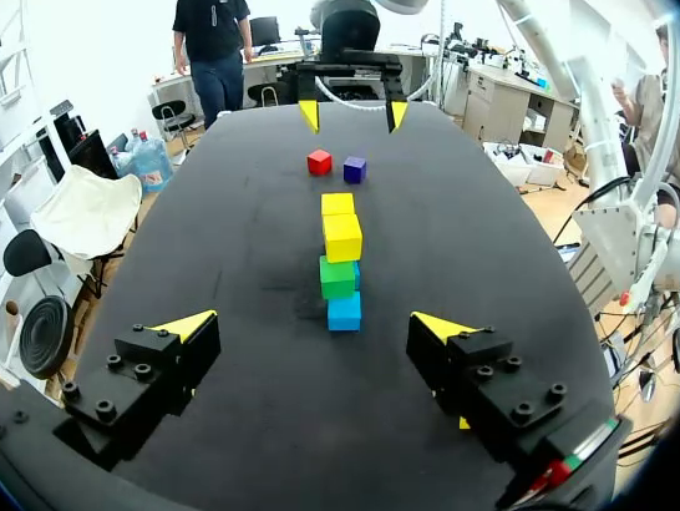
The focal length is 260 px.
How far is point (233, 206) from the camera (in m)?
0.407
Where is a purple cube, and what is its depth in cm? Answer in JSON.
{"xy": [354, 165], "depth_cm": 41.1}
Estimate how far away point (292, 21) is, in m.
2.346
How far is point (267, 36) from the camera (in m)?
2.330
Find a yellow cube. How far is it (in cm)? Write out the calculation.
Location: (340, 227)
Opposite edges: (340, 215), (346, 261)
Span in pixels = √((346 - 340)² + (261 - 215)²) = 46 px
Actual span ≈ 4.1 cm
Distance from the camera = focal length × actual span / span in pixels = 260 × 4.1 / 46 = 23.2 cm
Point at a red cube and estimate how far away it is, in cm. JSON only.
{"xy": [320, 161], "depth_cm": 43.1}
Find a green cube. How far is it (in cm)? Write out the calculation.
Location: (338, 277)
Opposite edges: (320, 277), (354, 277)
Span in pixels = 354 - 320 = 34 px
Actual span ≈ 2.9 cm
Distance from the camera = focal length × actual span / span in pixels = 260 × 2.9 / 34 = 22.2 cm
